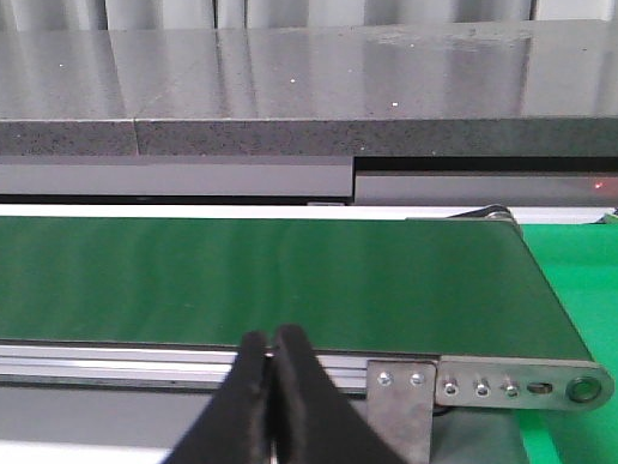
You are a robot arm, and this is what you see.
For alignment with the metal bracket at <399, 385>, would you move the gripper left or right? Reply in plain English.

I'd say right.

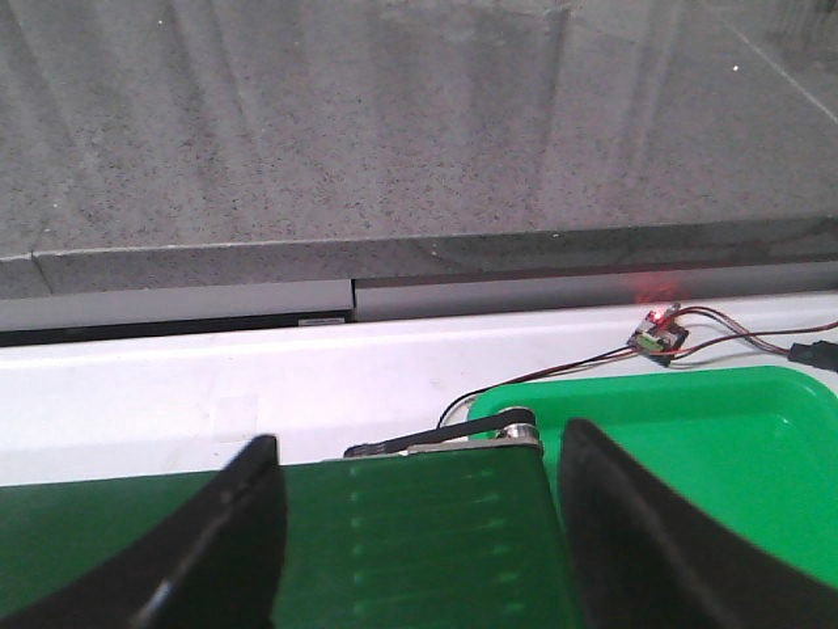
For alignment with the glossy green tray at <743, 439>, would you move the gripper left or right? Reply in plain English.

I'd say right.

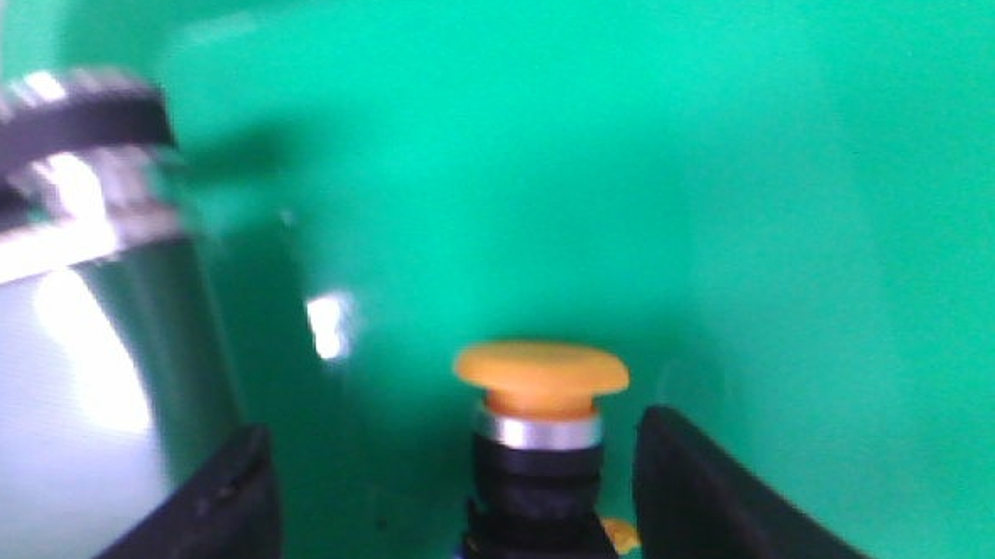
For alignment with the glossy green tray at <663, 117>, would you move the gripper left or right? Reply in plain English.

I'd say right.

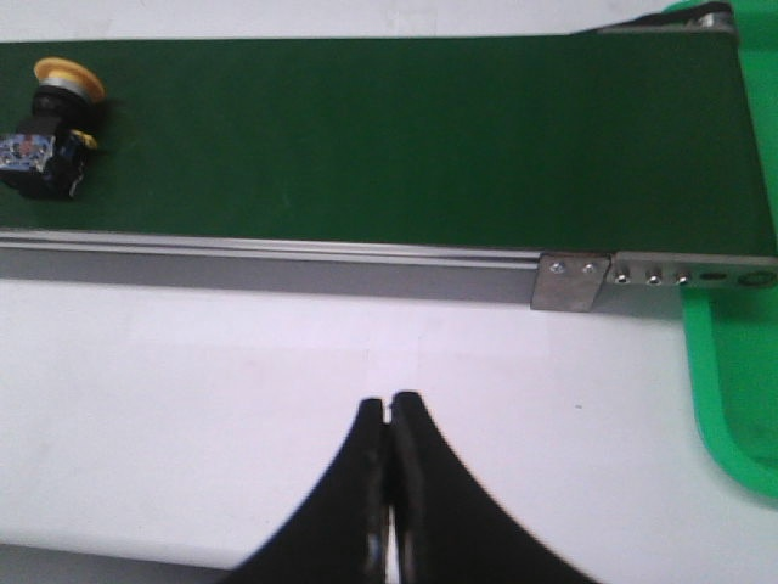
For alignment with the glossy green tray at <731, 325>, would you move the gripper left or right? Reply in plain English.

I'd say right.

